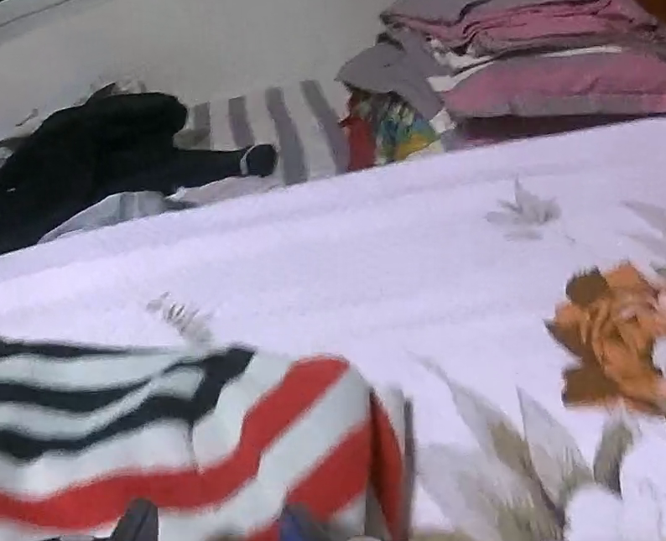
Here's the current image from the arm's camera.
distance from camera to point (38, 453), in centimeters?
22.5 cm.
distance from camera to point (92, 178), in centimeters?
108.7 cm.
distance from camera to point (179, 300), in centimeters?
38.2 cm.
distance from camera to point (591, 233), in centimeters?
37.3 cm.
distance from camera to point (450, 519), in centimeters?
23.2 cm.
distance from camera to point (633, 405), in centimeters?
26.1 cm.
